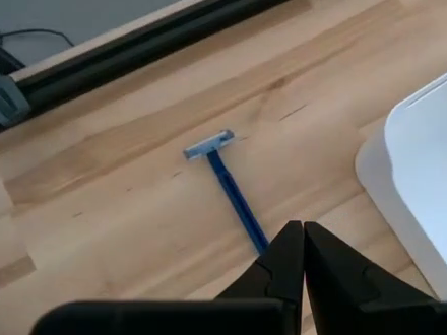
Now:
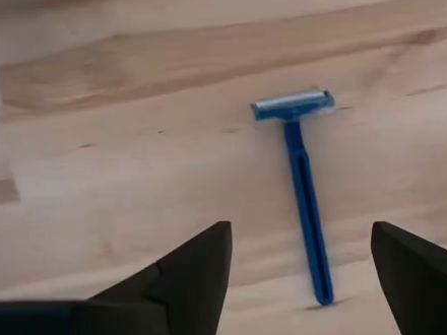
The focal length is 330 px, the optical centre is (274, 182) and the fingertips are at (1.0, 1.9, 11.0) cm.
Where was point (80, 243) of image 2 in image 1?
[87, 286]
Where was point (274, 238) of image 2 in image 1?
[226, 236]
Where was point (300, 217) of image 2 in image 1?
[239, 217]
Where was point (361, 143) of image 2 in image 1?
[262, 156]
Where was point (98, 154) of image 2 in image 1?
[88, 218]
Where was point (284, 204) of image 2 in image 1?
[225, 211]
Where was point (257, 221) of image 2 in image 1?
[210, 229]
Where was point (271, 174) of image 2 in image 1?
[210, 193]
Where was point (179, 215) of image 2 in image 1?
[155, 243]
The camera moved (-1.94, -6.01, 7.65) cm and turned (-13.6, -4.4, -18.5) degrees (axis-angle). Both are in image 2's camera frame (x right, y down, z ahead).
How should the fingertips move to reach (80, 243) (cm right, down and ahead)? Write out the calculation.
Same point in image 1: (87, 286)
Lens distortion: small
Corrected for the turn = (87, 286) rotated by (13.6, 4.4, 18.5) degrees = (113, 148)
Parallax in y = 148 − 243 = -95 px
Pixels from centre = 148 − 182 = -34 px
Depth = (focal length × move down − pixels from centre × move ahead) / parallax = (330 × (-6.01) − (-34) × 7.65) / (-95) = (-1983.3 − (-260.1)) / (-95) = -1723.2 / (-95) = 18.1 cm
Right of the camera = (x − centre x) × depth / focal length = (80 − 274) × 18.1 / 330 = -10.6 cm
Down from the camera = (y − centre y) × depth / focal length = (243 − 182) × 18.1 / 330 = 3.3 cm
From the fingertips = (right, down, depth) − fingertips = (-10.6, 3.3, 18.1) − (1.0, 1.9, 11.0) = (-11.6, 1.4, 7.1) cm
Between the fingers? no
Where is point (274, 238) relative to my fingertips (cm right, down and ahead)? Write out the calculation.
Same point in image 1: (226, 236)
Lens distortion: small
Corrected for the turn = (226, 236) rotated by (13.6, 4.4, 18.5) degrees = (250, 145)
Parallax in y = 145 − 238 = -93 px
Pixels from centre = 145 − 182 = -37 px
Depth = (focal length × move down − pixels from centre × move ahead) / parallax = (330 × (-6.01) − (-37) × 7.65) / (-93) = (-1983.3 − (-283.05)) / (-93) = -1700.25 / (-93) = 18.3 cm
Right of the camera = (x − centre x) × depth / focal length = (274 − 274) × 18.3 / 330 = 0.0 cm
Down from the camera = (y − centre y) × depth / focal length = (238 − 182) × 18.3 / 330 = 3.1 cm
From the fingertips = (right, down, depth) − fingertips = (0.0, 3.1, 18.3) − (1.0, 1.9, 11.0) = (-1.0, 1.2, 7.3) cm
Between the fingers? no
